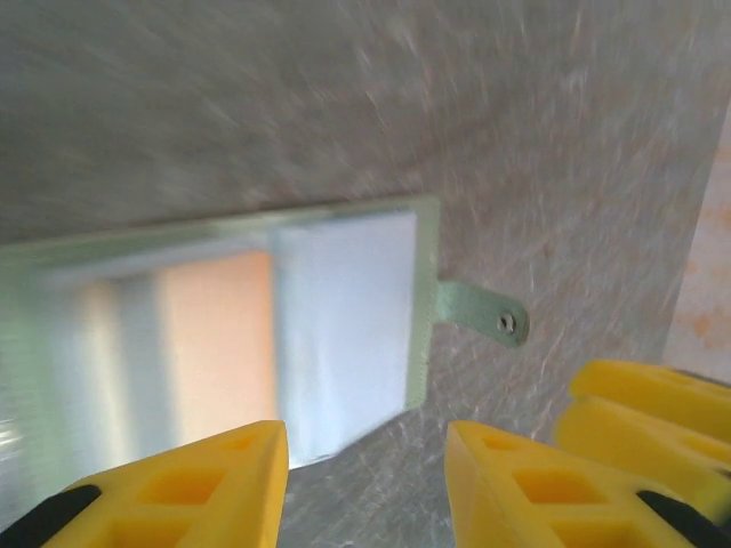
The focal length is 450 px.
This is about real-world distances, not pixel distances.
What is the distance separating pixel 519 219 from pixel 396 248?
101 millimetres

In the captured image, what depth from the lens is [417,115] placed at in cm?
18.1

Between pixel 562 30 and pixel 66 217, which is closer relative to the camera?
pixel 66 217

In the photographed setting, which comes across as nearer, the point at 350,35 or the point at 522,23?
the point at 350,35

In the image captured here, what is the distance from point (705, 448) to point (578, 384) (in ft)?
0.183

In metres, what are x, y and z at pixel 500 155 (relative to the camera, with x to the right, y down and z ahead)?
(0.071, -0.060, 0.225)

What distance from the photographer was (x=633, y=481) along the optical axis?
66mm

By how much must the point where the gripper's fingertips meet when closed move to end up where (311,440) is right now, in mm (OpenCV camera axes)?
(-20, 31, 84)

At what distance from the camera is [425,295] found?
213 mm

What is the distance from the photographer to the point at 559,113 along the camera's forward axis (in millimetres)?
252

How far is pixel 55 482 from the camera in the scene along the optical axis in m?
0.119

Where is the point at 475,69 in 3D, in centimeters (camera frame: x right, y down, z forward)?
(5.1, -9.1, 19.7)

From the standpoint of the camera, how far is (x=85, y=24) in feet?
0.341

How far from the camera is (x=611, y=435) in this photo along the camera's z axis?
10.9 centimetres

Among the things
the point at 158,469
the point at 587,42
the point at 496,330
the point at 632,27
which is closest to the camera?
the point at 158,469

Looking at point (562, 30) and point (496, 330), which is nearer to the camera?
point (496, 330)

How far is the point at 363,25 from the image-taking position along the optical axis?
15.3 cm

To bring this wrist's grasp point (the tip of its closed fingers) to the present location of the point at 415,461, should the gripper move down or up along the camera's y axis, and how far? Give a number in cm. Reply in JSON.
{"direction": "down", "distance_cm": 6.8}

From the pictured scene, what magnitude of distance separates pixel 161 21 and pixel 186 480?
4.29 inches

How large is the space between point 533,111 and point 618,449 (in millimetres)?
183

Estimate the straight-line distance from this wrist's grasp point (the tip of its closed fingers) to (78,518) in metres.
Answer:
0.052

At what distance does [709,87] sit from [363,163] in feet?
1.401

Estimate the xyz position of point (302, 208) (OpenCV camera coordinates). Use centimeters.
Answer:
(-2.0, -2.3, 15.6)

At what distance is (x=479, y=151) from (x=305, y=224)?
103 mm

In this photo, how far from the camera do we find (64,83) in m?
0.104

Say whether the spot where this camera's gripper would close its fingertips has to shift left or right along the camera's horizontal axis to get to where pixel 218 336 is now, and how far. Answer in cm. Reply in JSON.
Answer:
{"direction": "left", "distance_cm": 4.5}

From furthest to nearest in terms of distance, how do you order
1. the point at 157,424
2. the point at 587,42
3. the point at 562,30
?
the point at 587,42, the point at 562,30, the point at 157,424
